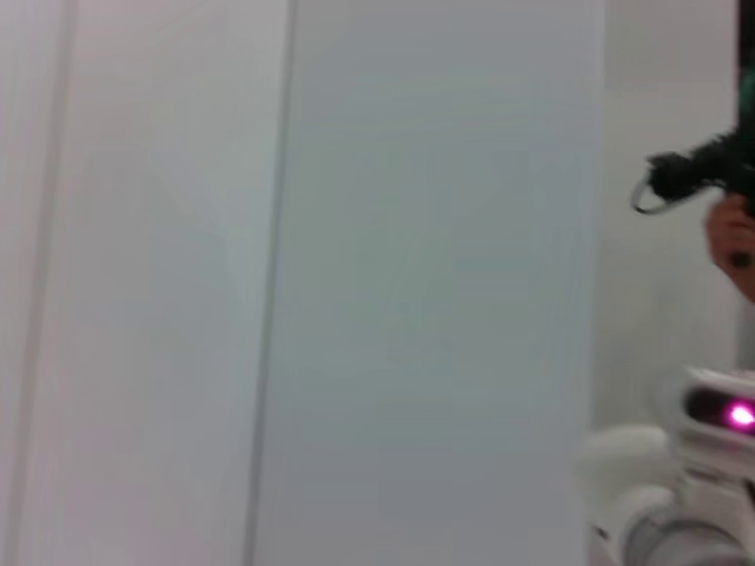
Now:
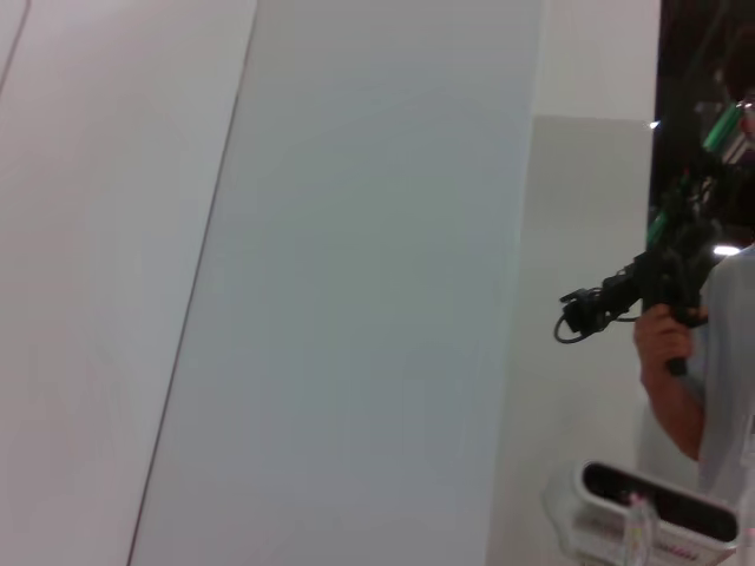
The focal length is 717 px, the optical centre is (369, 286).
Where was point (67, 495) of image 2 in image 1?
[188, 395]
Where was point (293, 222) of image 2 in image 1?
[367, 122]
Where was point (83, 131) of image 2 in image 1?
[159, 49]
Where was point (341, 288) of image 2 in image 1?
[421, 184]
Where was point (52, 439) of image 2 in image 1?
[169, 345]
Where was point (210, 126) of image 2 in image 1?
[277, 31]
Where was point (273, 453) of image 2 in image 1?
[369, 348]
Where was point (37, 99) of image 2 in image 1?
[113, 21]
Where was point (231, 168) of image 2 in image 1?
[302, 72]
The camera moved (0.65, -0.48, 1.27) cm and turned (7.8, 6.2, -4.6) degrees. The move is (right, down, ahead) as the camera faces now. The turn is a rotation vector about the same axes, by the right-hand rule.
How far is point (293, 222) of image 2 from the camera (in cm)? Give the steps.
In image 1: (367, 122)
Lens distortion: small
Without the rotation = (367, 122) rotated by (-7.8, -6.2, 4.6) degrees = (299, 219)
Parallax in x = 299 - 293 = 6 px, too small to triangulate
Depth by eye ≈ 87.8 cm
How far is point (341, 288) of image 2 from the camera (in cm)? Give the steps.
In image 1: (421, 184)
Lens distortion: small
Without the rotation = (421, 184) rotated by (-7.8, -6.2, 4.6) degrees = (347, 284)
Parallax in x = 347 - 341 = 6 px, too small to triangulate
Depth by eye ≈ 85.0 cm
